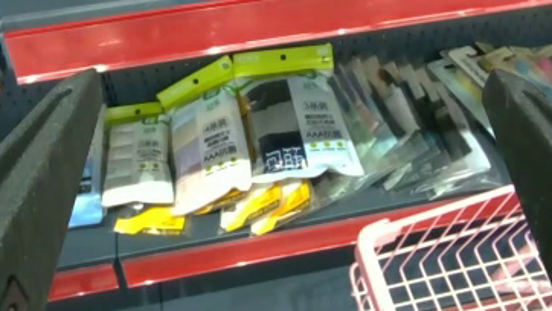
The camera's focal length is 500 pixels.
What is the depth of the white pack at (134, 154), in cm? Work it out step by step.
Actual size ≈ 8.2 cm
Edge pixels: (107, 156), (167, 152)
Apparent size = √((167 - 107)² + (156 - 152)²) = 60 px
Depth = focal length × actual size / apparent size = 500 × 8.2 / 60 = 68.3 cm
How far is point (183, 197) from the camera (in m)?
0.66
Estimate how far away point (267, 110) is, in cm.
68.1
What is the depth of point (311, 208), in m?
0.64
